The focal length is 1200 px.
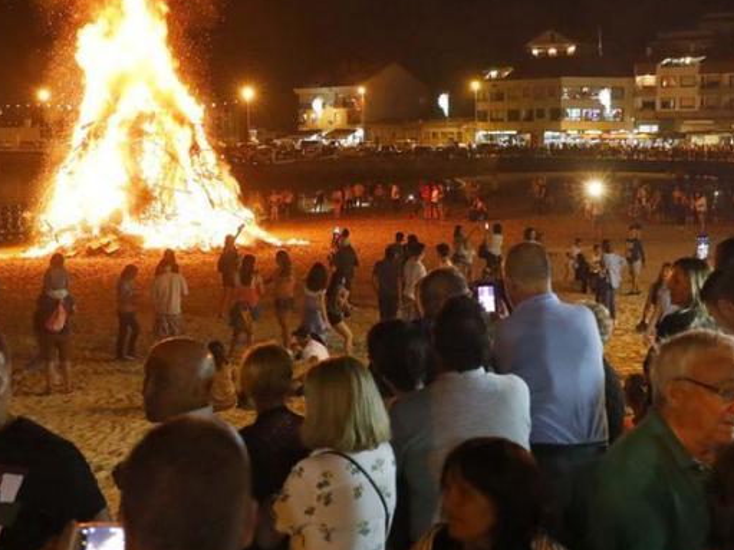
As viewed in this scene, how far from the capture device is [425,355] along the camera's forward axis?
511 cm

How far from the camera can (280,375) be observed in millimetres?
4656

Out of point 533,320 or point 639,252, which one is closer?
point 533,320

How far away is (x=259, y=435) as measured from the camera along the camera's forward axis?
177 inches

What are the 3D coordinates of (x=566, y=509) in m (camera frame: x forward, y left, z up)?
(4.60, -0.77, -0.90)

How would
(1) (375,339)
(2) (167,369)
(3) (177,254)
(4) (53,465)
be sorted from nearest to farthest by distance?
1. (4) (53,465)
2. (2) (167,369)
3. (1) (375,339)
4. (3) (177,254)

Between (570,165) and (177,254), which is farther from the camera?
(570,165)

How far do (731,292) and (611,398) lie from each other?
85cm

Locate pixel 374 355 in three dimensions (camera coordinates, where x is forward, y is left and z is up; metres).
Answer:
(5.10, -0.03, -0.34)

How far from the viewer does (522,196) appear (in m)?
58.3

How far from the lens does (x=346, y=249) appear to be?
1893cm

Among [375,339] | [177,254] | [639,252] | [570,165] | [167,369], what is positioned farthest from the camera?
[570,165]

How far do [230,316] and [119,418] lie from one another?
4.52 metres

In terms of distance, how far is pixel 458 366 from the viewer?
15.8 ft

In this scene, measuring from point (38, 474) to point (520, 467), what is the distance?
1375 millimetres

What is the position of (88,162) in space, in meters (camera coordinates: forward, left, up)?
(33.87, 7.80, 3.14)

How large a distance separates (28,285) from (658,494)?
940 inches

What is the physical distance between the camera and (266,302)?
2306 centimetres

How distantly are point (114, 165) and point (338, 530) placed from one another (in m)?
30.7

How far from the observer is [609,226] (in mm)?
41110

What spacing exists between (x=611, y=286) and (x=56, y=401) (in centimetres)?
935

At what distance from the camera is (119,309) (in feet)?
54.7

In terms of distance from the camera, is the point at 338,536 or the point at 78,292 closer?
the point at 338,536
